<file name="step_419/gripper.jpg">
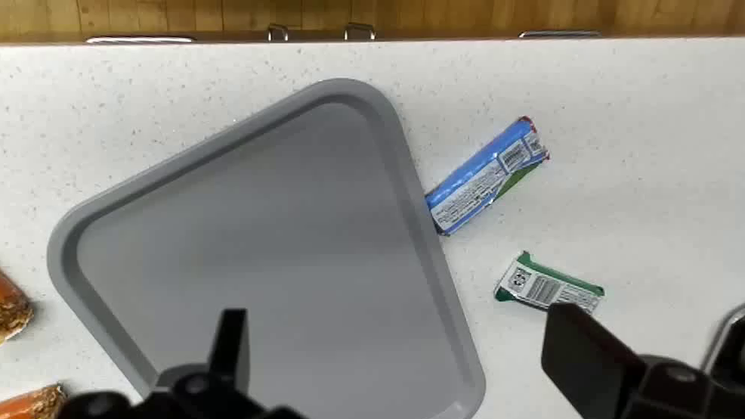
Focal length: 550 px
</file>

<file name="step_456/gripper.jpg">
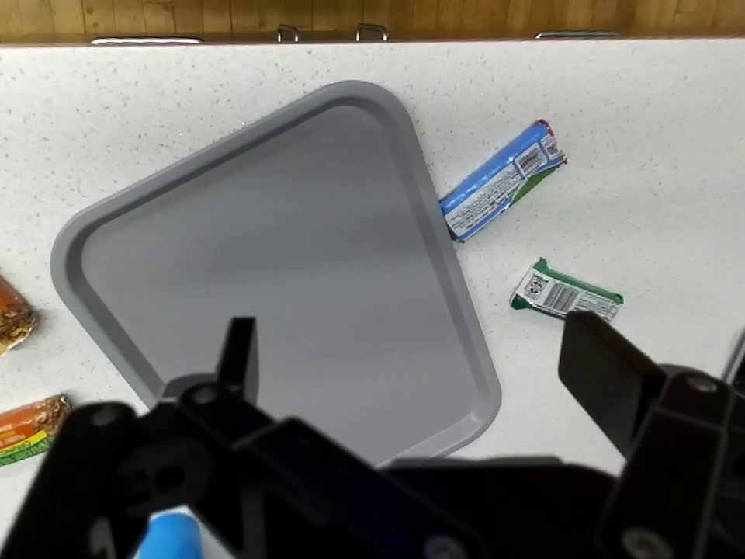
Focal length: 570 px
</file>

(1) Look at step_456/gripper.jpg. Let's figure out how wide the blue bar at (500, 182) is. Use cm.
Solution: 4.5
